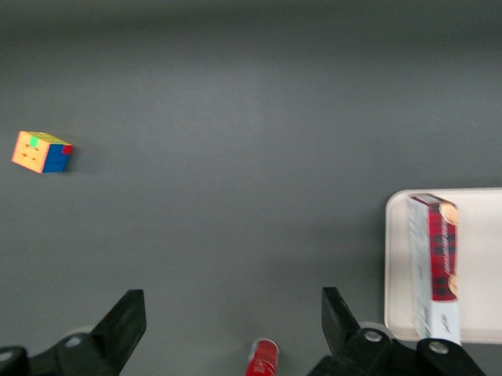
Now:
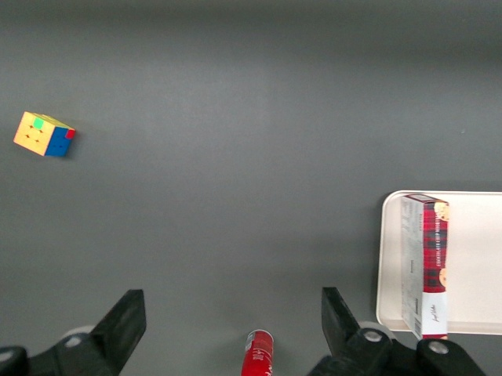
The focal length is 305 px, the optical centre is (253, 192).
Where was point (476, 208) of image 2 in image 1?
[491, 207]
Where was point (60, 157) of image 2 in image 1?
[58, 173]
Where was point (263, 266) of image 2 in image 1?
[264, 274]
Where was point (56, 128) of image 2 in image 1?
[51, 145]
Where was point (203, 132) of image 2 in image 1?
[196, 140]
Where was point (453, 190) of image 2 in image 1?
[464, 188]
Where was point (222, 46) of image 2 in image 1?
[209, 51]
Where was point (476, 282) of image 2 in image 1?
[495, 286]
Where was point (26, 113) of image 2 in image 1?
[22, 133]
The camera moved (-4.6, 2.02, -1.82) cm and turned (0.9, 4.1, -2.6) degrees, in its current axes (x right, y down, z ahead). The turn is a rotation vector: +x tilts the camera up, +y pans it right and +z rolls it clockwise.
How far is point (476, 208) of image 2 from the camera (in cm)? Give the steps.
Match in image 1: (491, 207)
Lens distortion: small
With the camera's turn undone = (491, 207) rotated by (-0.9, -4.1, 2.6) degrees = (457, 221)
Shift in x = 457 - 476 = -19 px
Pixels from centre = 457 - 253 = 204 px
Depth = (focal length · move right - pixels from centre · move ahead) / shift = (305 · (-4.6) - 204 · (-1.82)) / (-19) = (-1403 - (-371.28)) / (-19) = -1031.72 / (-19) = 54.3 cm
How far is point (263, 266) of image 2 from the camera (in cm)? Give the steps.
Match in image 1: (264, 274)
Lens distortion: small
With the camera's turn undone = (264, 274) rotated by (-0.9, -4.1, 2.6) degrees = (238, 279)
Shift in x = 238 - 263 = -25 px
Pixels from centre = 238 - 253 = -15 px
Depth = (focal length · move right - pixels from centre · move ahead) / shift = (305 · (-4.6) - (-15) · (-1.82)) / (-25) = (-1403 - 27.3) / (-25) = -1430.3 / (-25) = 57.2 cm
